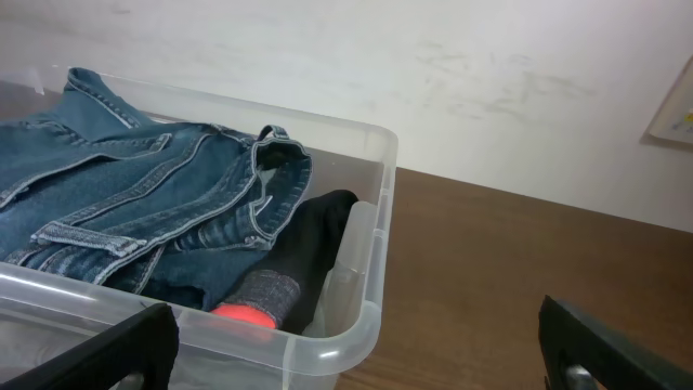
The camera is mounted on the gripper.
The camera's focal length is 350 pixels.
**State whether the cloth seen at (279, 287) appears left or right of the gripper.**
left

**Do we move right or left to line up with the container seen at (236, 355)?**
left

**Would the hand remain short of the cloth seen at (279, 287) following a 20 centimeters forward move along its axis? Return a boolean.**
false

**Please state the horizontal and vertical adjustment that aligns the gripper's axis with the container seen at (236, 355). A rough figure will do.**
left by 0.04 meters, then down by 0.04 meters

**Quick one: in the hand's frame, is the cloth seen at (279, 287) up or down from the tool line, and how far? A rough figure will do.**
down by 0.07 meters

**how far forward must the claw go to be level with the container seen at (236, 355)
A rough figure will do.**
roughly 0.02 meters

